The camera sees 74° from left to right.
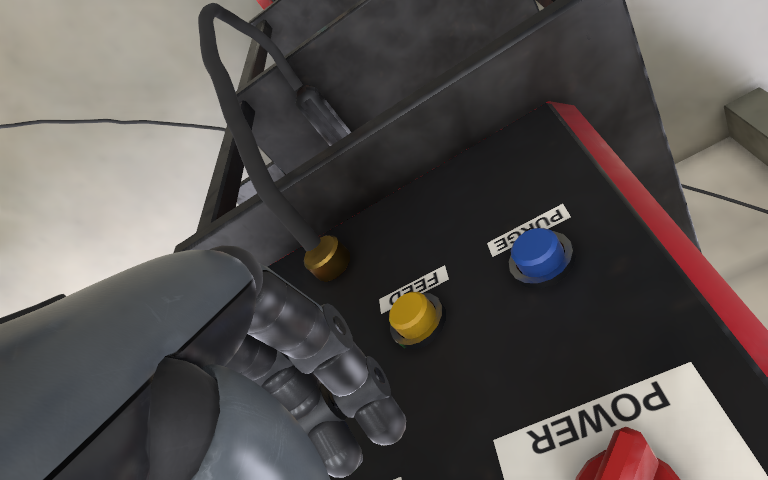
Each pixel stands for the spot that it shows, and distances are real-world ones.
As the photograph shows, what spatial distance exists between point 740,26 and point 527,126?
3.827 feet

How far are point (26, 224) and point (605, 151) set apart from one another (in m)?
1.480

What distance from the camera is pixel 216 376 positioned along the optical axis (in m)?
0.087

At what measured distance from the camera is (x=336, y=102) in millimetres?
712

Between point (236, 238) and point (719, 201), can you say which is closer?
point (236, 238)

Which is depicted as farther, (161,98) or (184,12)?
(161,98)

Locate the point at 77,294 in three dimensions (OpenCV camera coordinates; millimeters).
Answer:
(-53, 9, 89)

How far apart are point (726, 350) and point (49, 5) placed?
49.31 inches

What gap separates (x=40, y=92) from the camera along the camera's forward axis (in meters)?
1.128

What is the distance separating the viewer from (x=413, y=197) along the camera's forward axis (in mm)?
393

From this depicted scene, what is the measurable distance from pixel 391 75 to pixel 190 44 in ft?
2.012

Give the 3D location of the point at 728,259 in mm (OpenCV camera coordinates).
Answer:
(789, 45, 1174)

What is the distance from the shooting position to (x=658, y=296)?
235mm

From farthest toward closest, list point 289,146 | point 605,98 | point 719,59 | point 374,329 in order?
point 719,59, point 289,146, point 605,98, point 374,329

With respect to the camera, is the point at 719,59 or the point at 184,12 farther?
the point at 719,59

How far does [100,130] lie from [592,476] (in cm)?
129.5

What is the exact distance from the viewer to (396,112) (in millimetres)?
396

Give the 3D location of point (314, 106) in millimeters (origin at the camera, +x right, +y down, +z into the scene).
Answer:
(-92, -176, 676)

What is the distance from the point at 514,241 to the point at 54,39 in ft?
3.771

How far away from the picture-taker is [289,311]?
14.7 cm

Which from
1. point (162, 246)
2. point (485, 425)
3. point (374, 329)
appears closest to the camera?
point (485, 425)

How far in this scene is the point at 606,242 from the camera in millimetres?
270

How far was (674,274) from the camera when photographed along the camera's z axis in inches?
9.36
